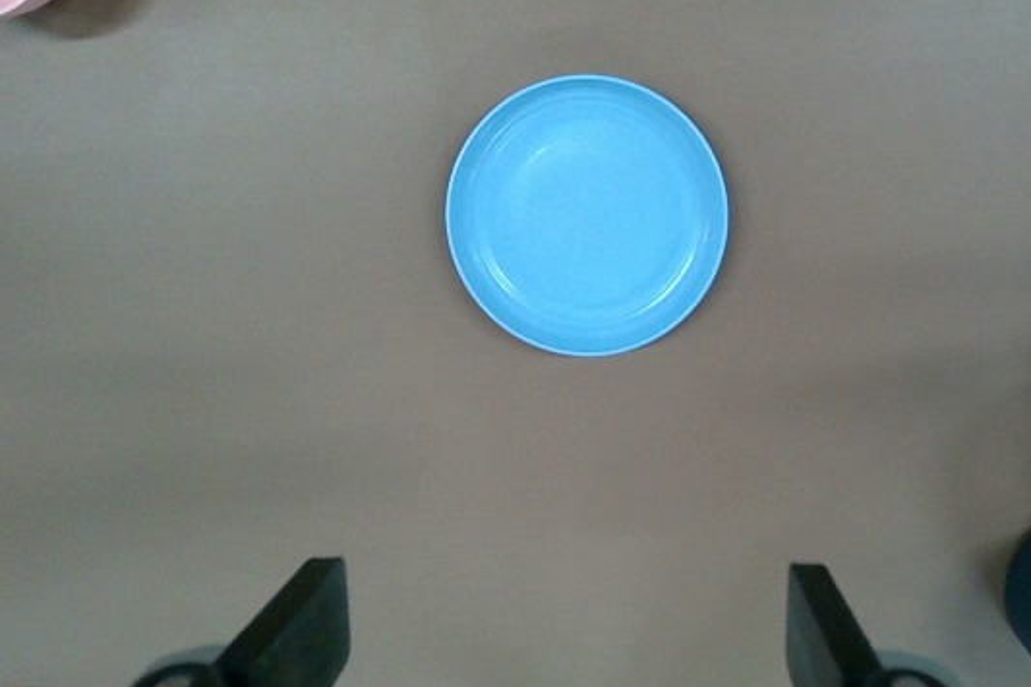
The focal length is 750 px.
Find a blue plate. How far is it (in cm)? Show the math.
Pixel: (587, 190)
Edges: (447, 215), (726, 215)
Apparent size = 726 − 447 = 279 px
True size ≈ 20.0 cm
Distance from the camera = focal length × true size ÷ apparent size = 750 × 20.0 ÷ 279 = 53.8 cm
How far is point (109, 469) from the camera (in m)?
0.596
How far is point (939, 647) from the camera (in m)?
0.640
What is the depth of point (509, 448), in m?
0.594
